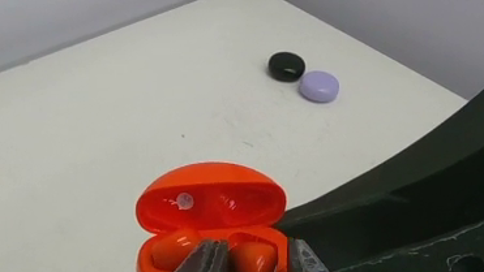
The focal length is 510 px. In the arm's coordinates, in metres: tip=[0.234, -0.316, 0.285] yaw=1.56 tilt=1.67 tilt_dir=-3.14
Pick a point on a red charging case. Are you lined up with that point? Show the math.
Red charging case: pixel (227, 203)
Going straight down, the gripper lands at: (253, 267)
Gap right in the image ~ -0.009 m
Gap up in the image ~ 0.019 m
Image right, in the arm's axes = (cos(yaw), sin(yaw)) = (cos(1.56), sin(1.56)) = (0.011, 1.000)
Image up, in the arm's axes = (-sin(yaw), cos(yaw)) = (-1.000, 0.011)
Move = gap right * image right + gap up * image up = -0.009 * (0.011, 1.000) + 0.019 * (-1.000, 0.011) = (-0.019, -0.009) m
New position = tip + move = (0.234, -0.316) + (-0.019, -0.009) = (0.215, -0.325) m
Distance to move = sqrt((-0.019)**2 + (-0.009)**2) = 0.021 m
Lined up (within 0.02 m)? 0.021 >= 0.02, so no
